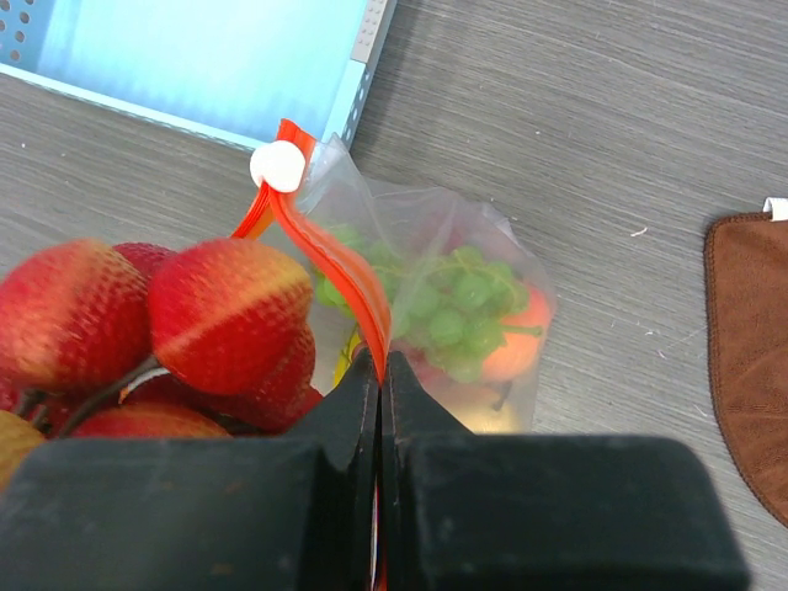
the on-screen vertical direction for getting the food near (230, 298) to the white slider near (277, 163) is up
For the food to line up with the gripper, a person would need to move it in this view to the right.
To line the white slider up with the gripper, the robot's other arm would have to move it in this image to the right.
